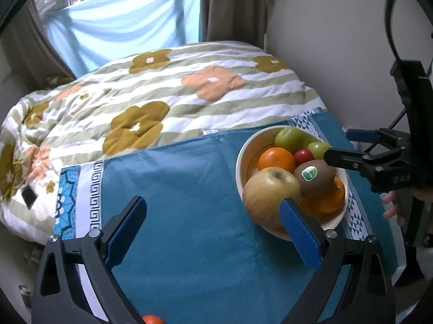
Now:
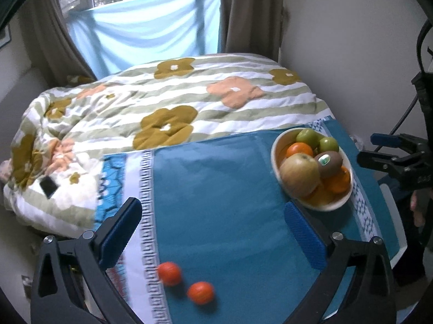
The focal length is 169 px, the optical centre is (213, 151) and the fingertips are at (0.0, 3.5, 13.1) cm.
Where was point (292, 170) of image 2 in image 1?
[257, 195]
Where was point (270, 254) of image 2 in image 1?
[233, 292]
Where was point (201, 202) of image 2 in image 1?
[148, 227]
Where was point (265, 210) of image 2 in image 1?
[227, 238]
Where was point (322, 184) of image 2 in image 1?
[306, 204]
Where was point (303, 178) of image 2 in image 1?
[273, 209]
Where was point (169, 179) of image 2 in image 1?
[116, 197]
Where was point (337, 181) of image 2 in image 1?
[326, 200]
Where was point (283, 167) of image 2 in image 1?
[246, 189]
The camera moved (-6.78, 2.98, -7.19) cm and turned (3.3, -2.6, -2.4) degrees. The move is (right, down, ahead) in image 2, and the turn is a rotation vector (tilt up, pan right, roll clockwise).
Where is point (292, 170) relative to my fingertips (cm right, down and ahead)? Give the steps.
Same point in image 1: (257, 195)
Lens distortion: small
With the camera's turn undone = (257, 195) rotated by (-3.3, 2.6, 2.4) degrees = (264, 208)
Shift in y = 208 − 170 = 38 px
Pixels from centre = 208 − 151 = 57 px
Depth = (focal length × move down − pixels from centre × move ahead) / shift = (169 × 2.98 − 57 × (-7.19)) / 38 = (503.62 − (-409.83)) / 38 = 913.45 / 38 = 24.0 cm
Right of the camera ≈ 12.0 cm
Down from the camera ≈ 2.9 cm
From the fingertips = (right, down, depth) − fingertips = (12.0, 2.9, 24.0) − (0.0, 3.5, 13.1) = (12.0, -0.6, 10.9) cm
Between the fingers? no
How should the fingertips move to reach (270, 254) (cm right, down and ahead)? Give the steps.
Same point in image 1: (233, 292)
Lens distortion: too large to triangulate
Depth by eye ≈ 22.5 cm
Right of the camera ≈ 9.2 cm
Down from the camera ≈ 16.8 cm
From the fingertips = (right, down, depth) − fingertips = (9.2, 16.8, 22.5) − (0.0, 3.5, 13.1) = (9.2, 13.3, 9.4) cm
Between the fingers? no
